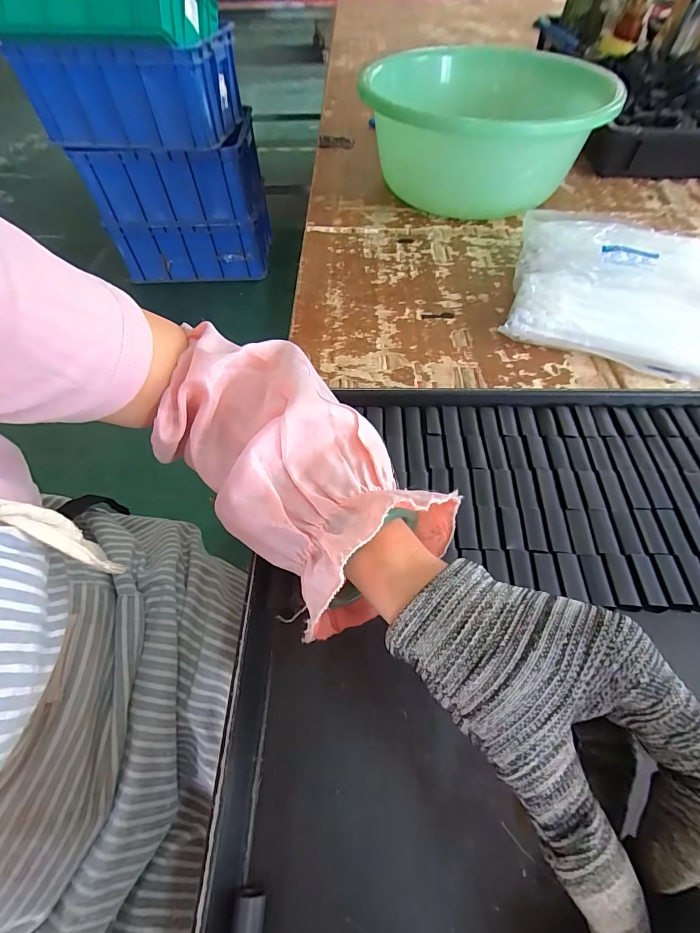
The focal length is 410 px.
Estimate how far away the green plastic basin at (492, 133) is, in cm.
52.6
